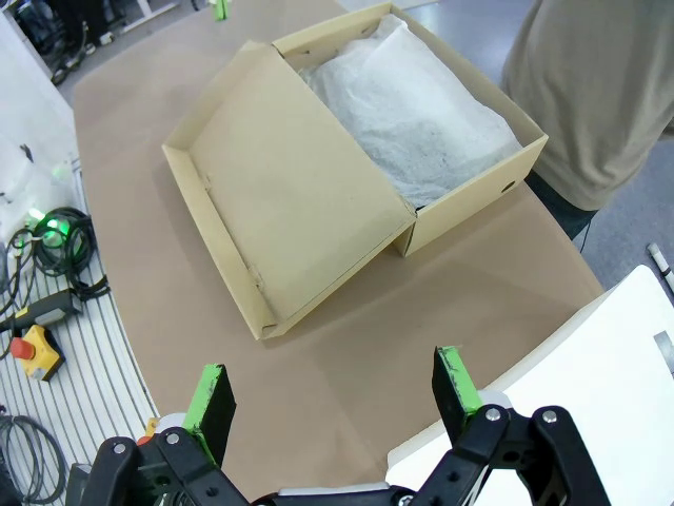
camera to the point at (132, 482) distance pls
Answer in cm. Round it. Its depth is about 8 centimetres.
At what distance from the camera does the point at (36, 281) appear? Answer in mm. Roughly 631 millimetres.
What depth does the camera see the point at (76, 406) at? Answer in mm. It's about 547 millimetres away.
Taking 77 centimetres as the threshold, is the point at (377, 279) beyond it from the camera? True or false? False.
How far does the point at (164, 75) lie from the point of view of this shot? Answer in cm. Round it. Depth: 63 centimetres.
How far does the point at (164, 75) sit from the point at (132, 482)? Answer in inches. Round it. 30 inches or so.
